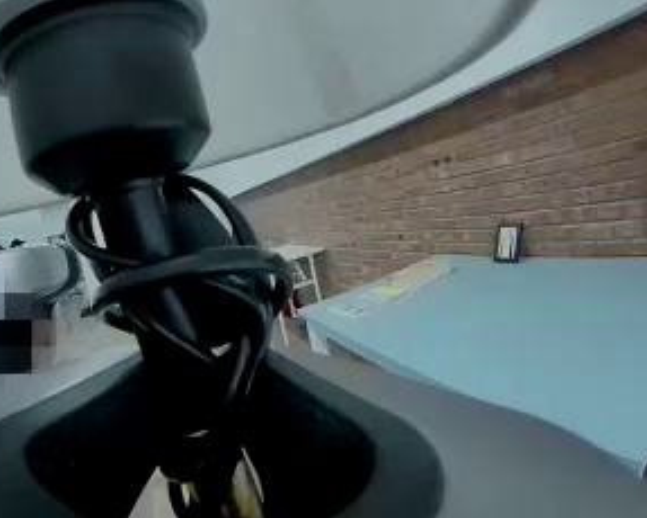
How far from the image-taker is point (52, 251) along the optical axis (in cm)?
13.0

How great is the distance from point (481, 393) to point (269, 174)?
283.1cm

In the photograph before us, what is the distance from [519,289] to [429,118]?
882 millimetres

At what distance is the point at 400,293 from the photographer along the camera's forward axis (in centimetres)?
132.7

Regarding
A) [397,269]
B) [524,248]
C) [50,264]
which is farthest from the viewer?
[397,269]

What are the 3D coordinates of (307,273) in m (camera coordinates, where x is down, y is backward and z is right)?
(0.130, -3.062, -0.134)

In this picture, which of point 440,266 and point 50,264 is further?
point 440,266

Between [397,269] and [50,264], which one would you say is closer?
[50,264]

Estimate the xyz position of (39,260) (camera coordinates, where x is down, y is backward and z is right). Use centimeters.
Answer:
(0.7, -12.6, -13.3)

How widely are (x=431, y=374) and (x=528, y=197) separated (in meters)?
0.87

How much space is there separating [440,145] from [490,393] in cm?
119.9

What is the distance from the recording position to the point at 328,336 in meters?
1.25

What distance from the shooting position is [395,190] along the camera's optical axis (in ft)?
6.43

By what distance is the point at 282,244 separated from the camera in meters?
3.79

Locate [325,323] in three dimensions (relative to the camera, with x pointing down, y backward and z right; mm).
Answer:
(229, -1259, 11)

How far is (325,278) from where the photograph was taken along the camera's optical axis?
3096mm

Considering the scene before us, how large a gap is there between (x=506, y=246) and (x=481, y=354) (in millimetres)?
722

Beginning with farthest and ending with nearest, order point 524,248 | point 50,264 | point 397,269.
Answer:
1. point 397,269
2. point 524,248
3. point 50,264

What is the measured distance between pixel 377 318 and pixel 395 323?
7.7 cm

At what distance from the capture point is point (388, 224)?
2.11 metres

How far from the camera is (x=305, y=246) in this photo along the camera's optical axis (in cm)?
321.4

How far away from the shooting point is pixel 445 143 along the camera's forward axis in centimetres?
155.2
